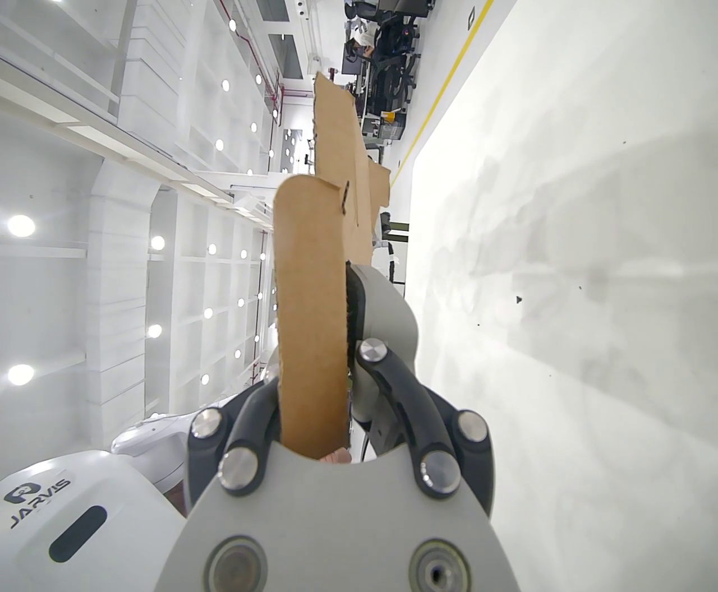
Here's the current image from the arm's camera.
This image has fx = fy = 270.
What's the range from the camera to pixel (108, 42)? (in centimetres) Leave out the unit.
328.1

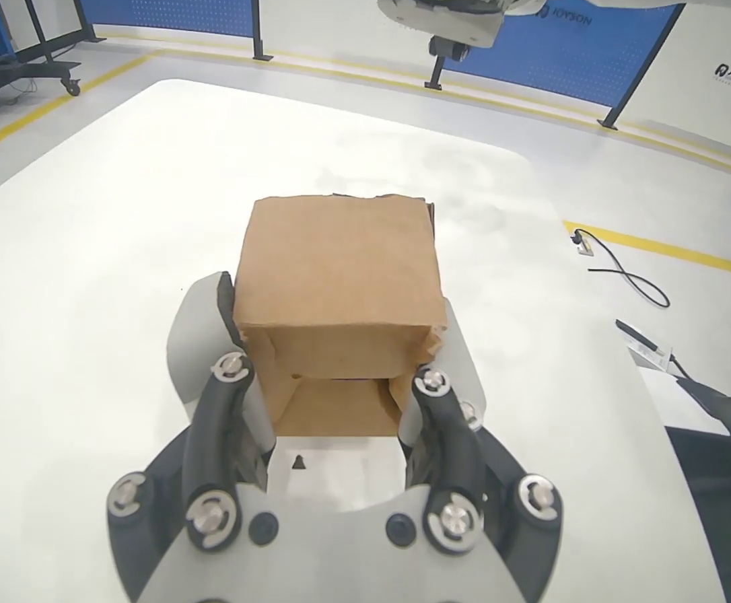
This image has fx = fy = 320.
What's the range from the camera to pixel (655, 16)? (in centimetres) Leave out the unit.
209.7

